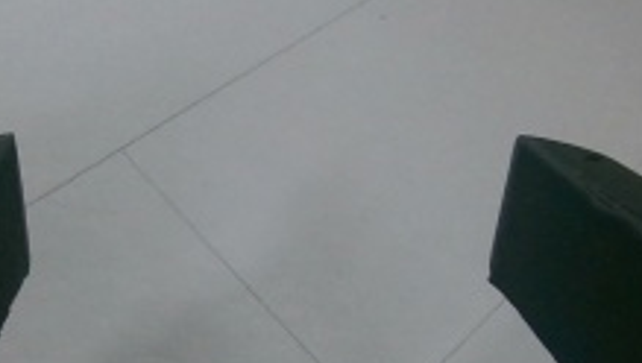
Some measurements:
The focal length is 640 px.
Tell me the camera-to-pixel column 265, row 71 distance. From where the picture was taken, pixel column 265, row 71 is about 7.3 inches away.
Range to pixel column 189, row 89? In this image, the depth of pixel column 189, row 89 is roughly 7.0 inches.
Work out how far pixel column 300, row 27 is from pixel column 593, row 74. From pixel column 300, row 27 to pixel column 593, row 74 it is 3.6 inches.
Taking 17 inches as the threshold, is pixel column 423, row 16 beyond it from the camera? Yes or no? no
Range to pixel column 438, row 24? The depth of pixel column 438, row 24 is 8.3 inches.
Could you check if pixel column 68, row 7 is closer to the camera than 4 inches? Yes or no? no
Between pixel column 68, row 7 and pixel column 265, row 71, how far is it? The estimated distance from pixel column 68, row 7 to pixel column 265, row 71 is 2.4 inches.
